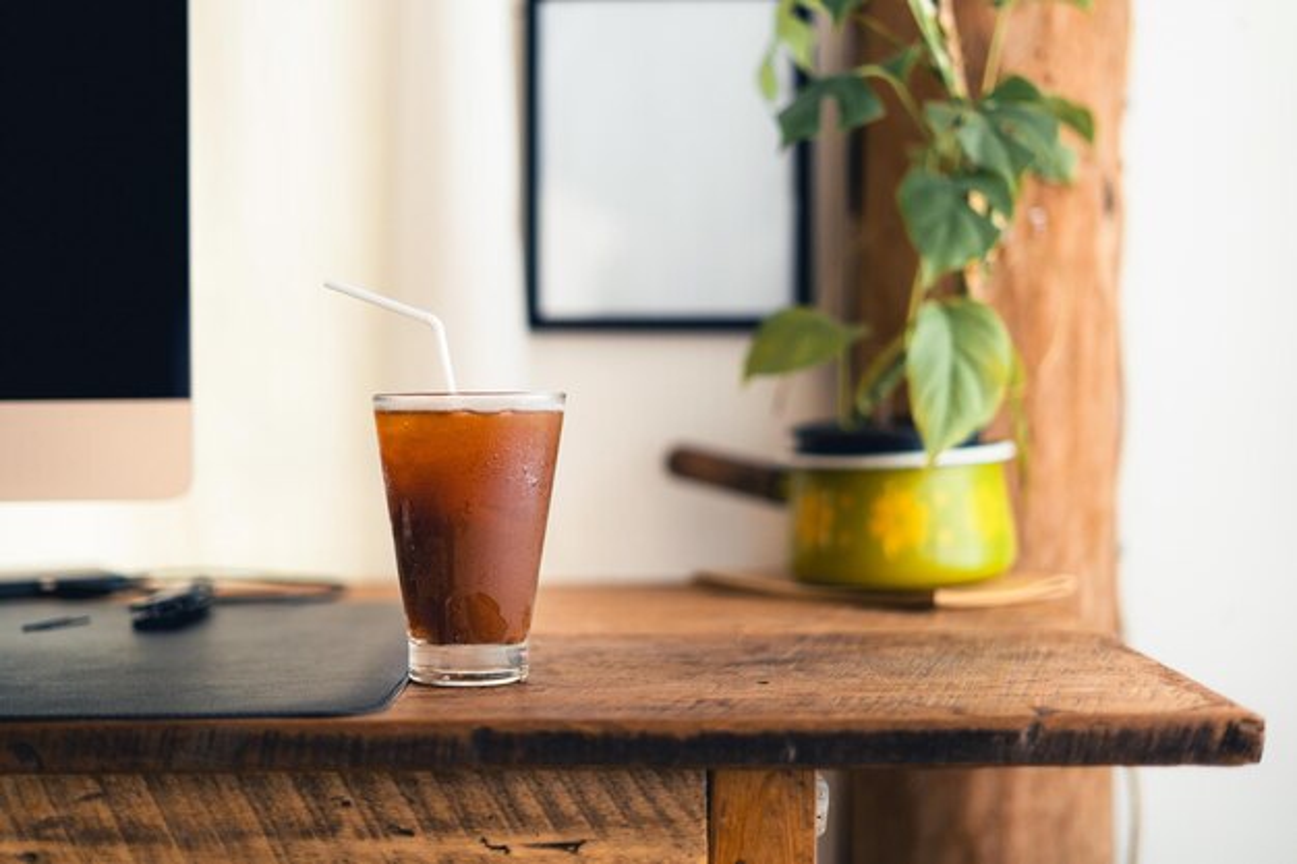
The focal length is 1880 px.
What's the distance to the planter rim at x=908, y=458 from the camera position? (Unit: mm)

1135 millimetres

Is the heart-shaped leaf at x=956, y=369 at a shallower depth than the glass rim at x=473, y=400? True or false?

False

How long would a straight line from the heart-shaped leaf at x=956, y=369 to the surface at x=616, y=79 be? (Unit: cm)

41.2 centimetres

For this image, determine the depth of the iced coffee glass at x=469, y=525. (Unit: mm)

857 millimetres

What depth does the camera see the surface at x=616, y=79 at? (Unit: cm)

136.3 centimetres

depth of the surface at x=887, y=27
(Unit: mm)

1296 millimetres

